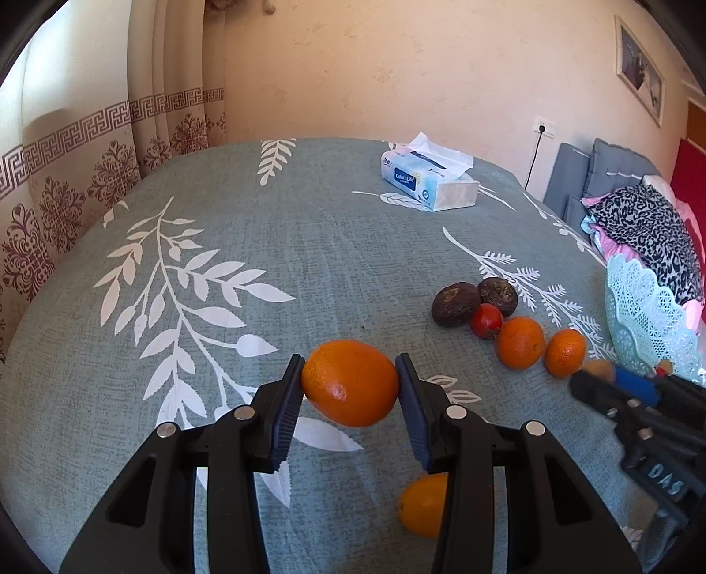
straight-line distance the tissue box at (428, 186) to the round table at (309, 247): 17.8 cm
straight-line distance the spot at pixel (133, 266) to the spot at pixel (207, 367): 15.4 cm
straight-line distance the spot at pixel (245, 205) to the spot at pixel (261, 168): 12.2 cm
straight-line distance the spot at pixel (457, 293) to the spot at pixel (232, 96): 110.7 cm
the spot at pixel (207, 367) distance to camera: 15.8 cm
